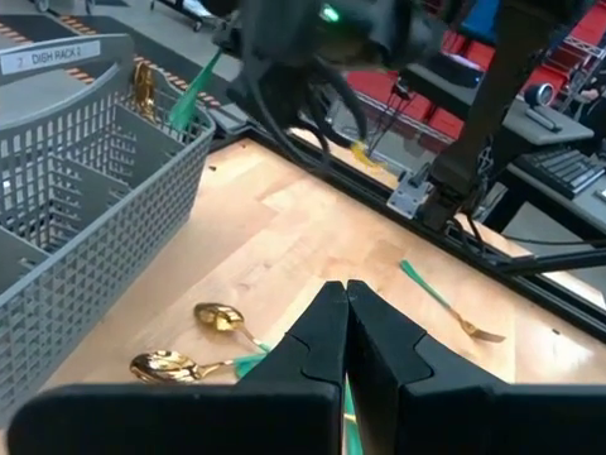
which of the spot at <549, 314> and the spot at <75, 224> does the camera see from farther away
Answer in a sentence. Answer: Between the spot at <549, 314> and the spot at <75, 224>, the more distant from the lens is the spot at <549, 314>.
Say how far the spot at <75, 224> is from the spot at <547, 148>. Answer in a sentence. Answer: A string stretched from the spot at <75, 224> to the spot at <547, 148> would measure 43.0 inches.
Tell me the distance from the viewpoint to the spot at <119, 28>. Answer in a sentence. Answer: The spot at <119, 28> sits 125.9 inches from the camera.
What's the extra depth of the spot at <547, 148> beyond the spot at <386, 188>? Answer in a sentence. Answer: The distance from the camera to the spot at <547, 148> minus the distance to the spot at <386, 188> comes out to 12.2 inches.
Between the spot at <119, 28> and the spot at <386, 188>, how far is it? Answer in a sentence. Answer: The spot at <386, 188> and the spot at <119, 28> sit about 129.1 inches from each other.
Could you tell me how far apart the spot at <429, 47> and the spot at <549, 314> really are? Answer in a sentence. Answer: The spot at <549, 314> lies at a distance from the spot at <429, 47> of about 20.7 inches.
Find the distance between the spot at <429, 47> and the camera. Answer in a sentence. Answer: From where the picture was taken, the spot at <429, 47> is about 11.6 inches away.
